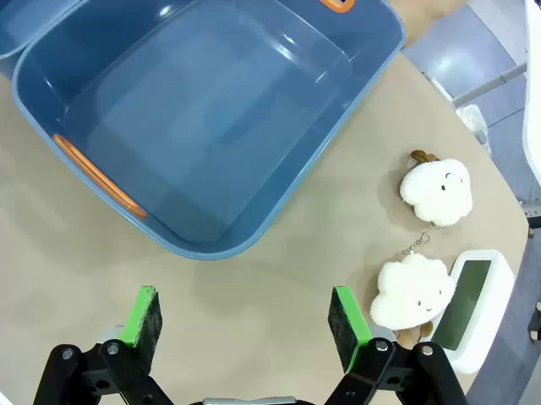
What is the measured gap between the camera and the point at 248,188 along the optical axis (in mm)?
261

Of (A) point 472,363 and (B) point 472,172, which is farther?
(B) point 472,172

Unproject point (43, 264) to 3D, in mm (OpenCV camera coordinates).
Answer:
(-194, 48, 208)

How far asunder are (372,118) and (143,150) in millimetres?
234

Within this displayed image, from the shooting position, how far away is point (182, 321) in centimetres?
23.6

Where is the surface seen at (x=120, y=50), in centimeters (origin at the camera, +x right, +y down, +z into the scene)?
(-14.1, -14.9, 23.7)

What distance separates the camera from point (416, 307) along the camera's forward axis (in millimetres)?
248

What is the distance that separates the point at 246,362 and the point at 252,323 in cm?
3.7

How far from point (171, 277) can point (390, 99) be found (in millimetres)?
301

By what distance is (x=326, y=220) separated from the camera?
28.1 centimetres

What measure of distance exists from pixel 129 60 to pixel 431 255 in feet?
1.230

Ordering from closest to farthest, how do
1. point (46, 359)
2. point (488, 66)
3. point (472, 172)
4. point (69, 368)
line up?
point (69, 368), point (46, 359), point (472, 172), point (488, 66)

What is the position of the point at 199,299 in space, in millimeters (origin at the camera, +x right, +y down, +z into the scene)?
(-60, 75, 242)

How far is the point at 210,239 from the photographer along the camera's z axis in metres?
0.248

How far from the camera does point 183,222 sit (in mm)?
243

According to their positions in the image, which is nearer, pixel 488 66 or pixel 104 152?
pixel 104 152

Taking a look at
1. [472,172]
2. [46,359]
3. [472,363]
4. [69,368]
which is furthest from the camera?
[472,172]

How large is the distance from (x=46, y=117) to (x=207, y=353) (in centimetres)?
22.8

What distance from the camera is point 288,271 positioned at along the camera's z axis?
0.265m

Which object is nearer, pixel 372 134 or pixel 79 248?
pixel 79 248

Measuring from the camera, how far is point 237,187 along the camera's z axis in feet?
0.847

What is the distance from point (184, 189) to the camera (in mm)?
247

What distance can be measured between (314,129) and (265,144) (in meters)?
0.045
